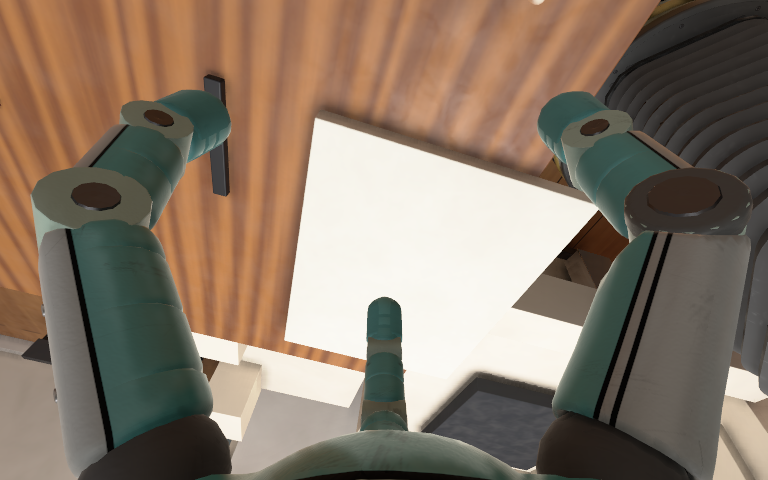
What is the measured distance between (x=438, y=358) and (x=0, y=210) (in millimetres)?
752

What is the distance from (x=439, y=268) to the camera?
0.47 m

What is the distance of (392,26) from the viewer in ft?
1.01

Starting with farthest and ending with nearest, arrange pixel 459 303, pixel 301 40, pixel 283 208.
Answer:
pixel 459 303 > pixel 283 208 > pixel 301 40

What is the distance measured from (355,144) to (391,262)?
0.18 meters

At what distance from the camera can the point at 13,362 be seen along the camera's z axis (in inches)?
97.14

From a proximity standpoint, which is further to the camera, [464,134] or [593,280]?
[593,280]

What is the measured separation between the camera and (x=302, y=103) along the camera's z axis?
0.36 metres

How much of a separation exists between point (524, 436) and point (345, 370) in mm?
613

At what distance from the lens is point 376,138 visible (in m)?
0.35

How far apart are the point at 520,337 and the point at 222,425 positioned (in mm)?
1013

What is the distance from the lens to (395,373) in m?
0.15

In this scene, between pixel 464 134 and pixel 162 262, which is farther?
pixel 464 134

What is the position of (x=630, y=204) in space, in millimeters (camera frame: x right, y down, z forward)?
(49, -7, 67)

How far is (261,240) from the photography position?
0.51 m

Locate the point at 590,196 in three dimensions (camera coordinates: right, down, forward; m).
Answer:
(0.052, -0.011, 0.085)

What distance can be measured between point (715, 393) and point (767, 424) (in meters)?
1.19

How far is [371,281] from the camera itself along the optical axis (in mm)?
502

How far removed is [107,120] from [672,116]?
86.1 cm

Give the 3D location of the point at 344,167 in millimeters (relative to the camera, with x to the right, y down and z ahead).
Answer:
(-45, -82, 380)

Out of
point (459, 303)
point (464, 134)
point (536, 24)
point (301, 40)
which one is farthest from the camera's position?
point (459, 303)

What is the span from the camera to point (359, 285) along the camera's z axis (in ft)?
1.68

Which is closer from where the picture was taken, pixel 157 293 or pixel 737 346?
pixel 157 293
